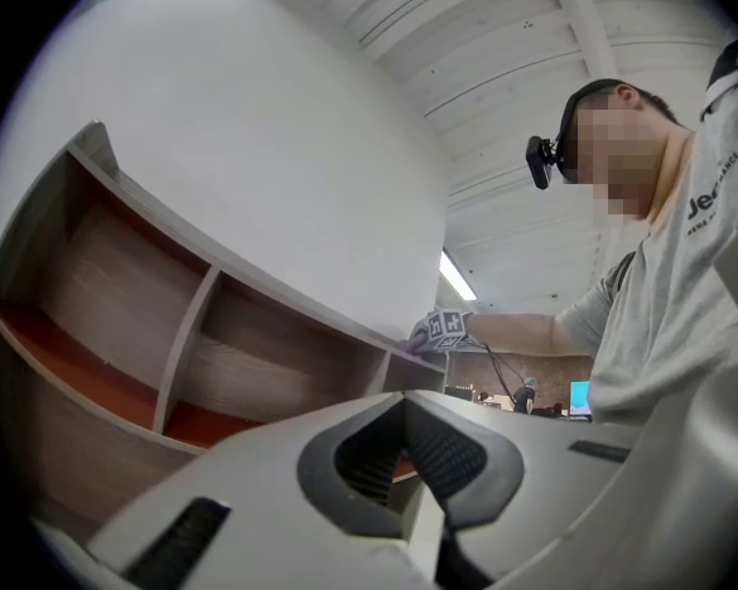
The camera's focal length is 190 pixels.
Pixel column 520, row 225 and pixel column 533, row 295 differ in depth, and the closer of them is pixel column 520, row 225.
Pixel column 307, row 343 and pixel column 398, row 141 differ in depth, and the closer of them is pixel column 307, row 343.
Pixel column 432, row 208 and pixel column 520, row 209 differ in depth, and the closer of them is pixel column 432, row 208.
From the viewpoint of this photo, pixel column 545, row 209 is 1.25 metres away.
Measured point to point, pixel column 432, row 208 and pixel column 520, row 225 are 1.37 metres apart.
